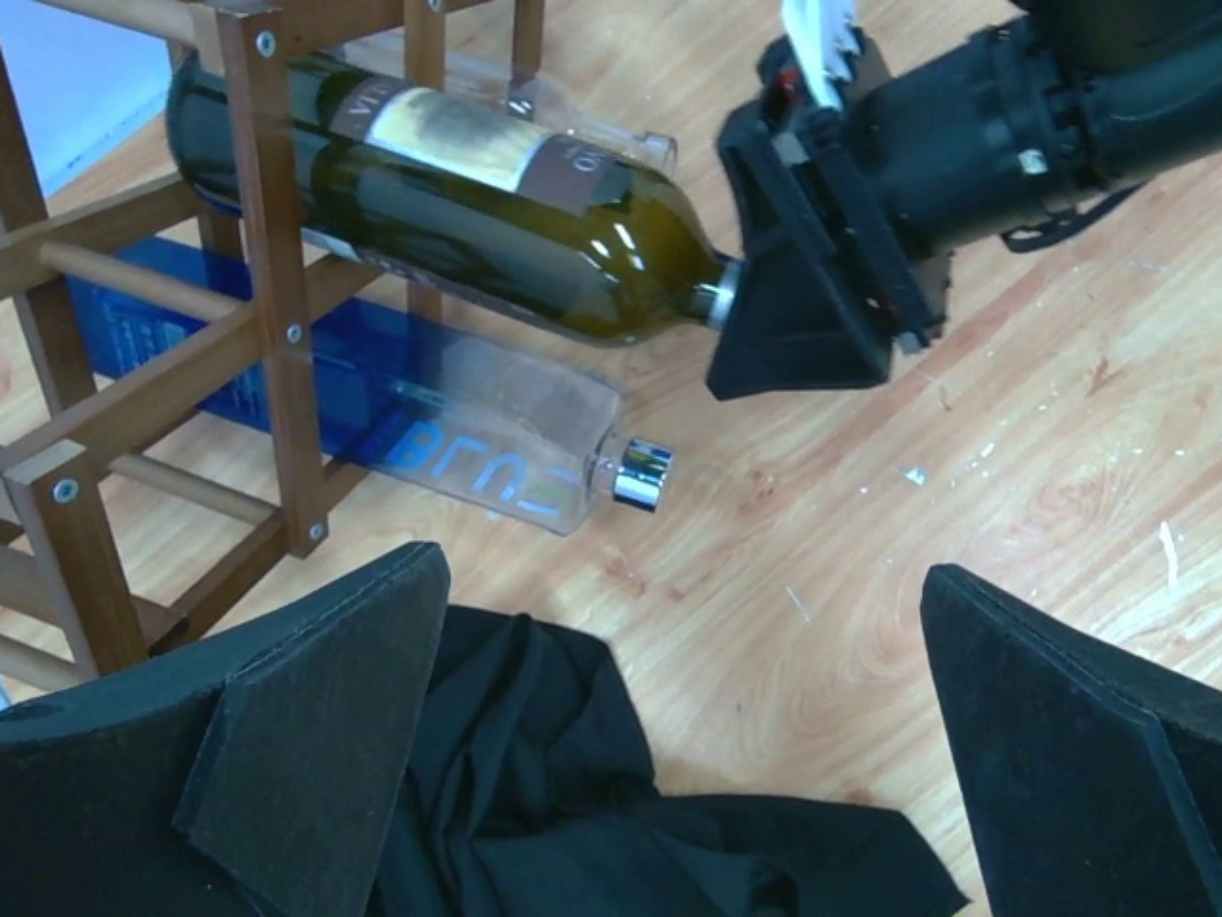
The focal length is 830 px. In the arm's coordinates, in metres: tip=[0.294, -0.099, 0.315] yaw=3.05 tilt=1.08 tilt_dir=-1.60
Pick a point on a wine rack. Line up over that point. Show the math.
Wine rack: pixel (60, 583)
Going straight down, the gripper lands at: (745, 617)
Offset right in the image ≈ -0.200 m
Offset up in the image ≈ 0.000 m
Image right, in the arm's axes = (cos(yaw), sin(yaw)) = (cos(3.05), sin(3.05)) = (-0.996, 0.091)
Image up, in the arm's axes = (-sin(yaw), cos(yaw)) = (-0.091, -0.996)
Move = offset right * image right + offset up * image up = -0.200 * (-0.996, 0.091) + 0.000 * (-0.091, -0.996) = (0.199, -0.018) m
New position = tip + move = (0.294, -0.099) + (0.199, -0.018) = (0.493, -0.117) m
Distance to move = sqrt(0.199^2 + (-0.018)^2) = 0.200 m
Lined up before the move (within 0.02 m)? 0.200 >= 0.02, so no
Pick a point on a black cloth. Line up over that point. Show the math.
Black cloth: pixel (537, 830)
Going straight down, the gripper lands at: (745, 617)
Offset right in the image ≈ -0.091 m
Offset up in the image ≈ -0.099 m
Image right, in the arm's axes = (cos(yaw), sin(yaw)) = (cos(3.05), sin(3.05)) = (-0.996, 0.091)
Image up, in the arm's axes = (-sin(yaw), cos(yaw)) = (-0.091, -0.996)
Move = offset right * image right + offset up * image up = -0.091 * (-0.996, 0.091) + (-0.099) * (-0.091, -0.996) = (0.100, 0.090) m
New position = tip + move = (0.294, -0.099) + (0.100, 0.090) = (0.394, -0.009) m
Distance to move = sqrt(0.100^2 + 0.090^2) = 0.135 m
Lined up before the move (within 0.02 m)? 0.135 >= 0.02, so no
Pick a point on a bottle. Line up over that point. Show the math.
Bottle: pixel (453, 195)
Going straight down, the gripper lands at: (745, 617)
Offset right in the image ≈ -0.097 m
Offset up in the image ≈ 0.142 m
Image right, in the arm's axes = (cos(yaw), sin(yaw)) = (cos(3.05), sin(3.05)) = (-0.996, 0.091)
Image up, in the arm's axes = (-sin(yaw), cos(yaw)) = (-0.091, -0.996)
Move = offset right * image right + offset up * image up = -0.097 * (-0.996, 0.091) + 0.142 * (-0.091, -0.996) = (0.084, -0.150) m
New position = tip + move = (0.294, -0.099) + (0.084, -0.150) = (0.378, -0.249) m
Distance to move = sqrt(0.084^2 + (-0.150)^2) = 0.172 m
Lined up before the move (within 0.02 m)? 0.172 >= 0.02, so no
